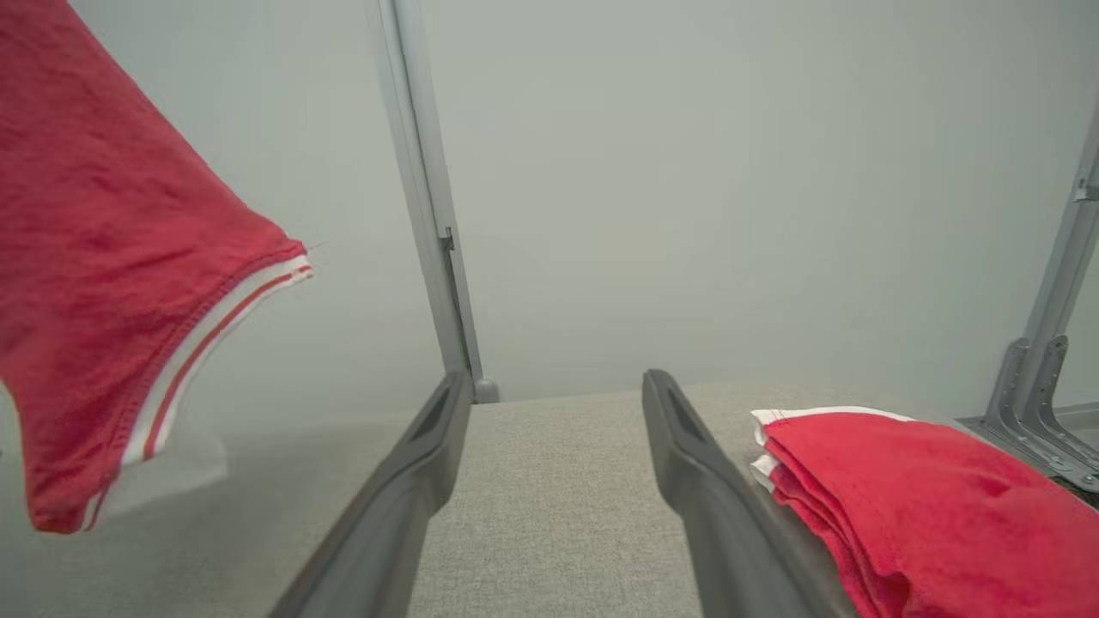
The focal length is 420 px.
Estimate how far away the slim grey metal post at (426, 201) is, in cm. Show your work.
Physical span ≈ 6.6 cm
Edges: (407, 205), (451, 196)
Span in the image = √((451 - 407)² + (205 - 196)²) = 45 px
Depth = focal length × physical span / span in the image = 420 × 6.6 / 45 = 61.6 cm
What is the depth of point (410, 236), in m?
0.642
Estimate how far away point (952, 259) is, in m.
0.641
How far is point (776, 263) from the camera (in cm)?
65.0
